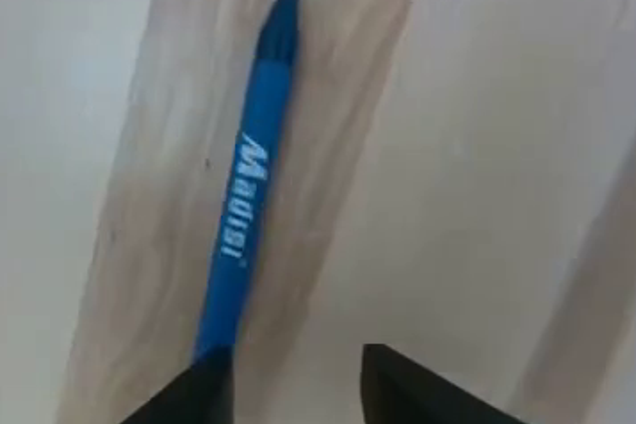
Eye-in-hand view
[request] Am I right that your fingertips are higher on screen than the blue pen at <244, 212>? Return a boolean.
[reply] False.
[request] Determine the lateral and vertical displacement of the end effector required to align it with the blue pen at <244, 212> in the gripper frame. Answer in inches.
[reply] Left: 0.4 in; up: 1.1 in.
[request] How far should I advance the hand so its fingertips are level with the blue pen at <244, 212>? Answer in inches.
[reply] About 0.4 in.
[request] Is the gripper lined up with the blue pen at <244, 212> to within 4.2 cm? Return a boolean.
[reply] True
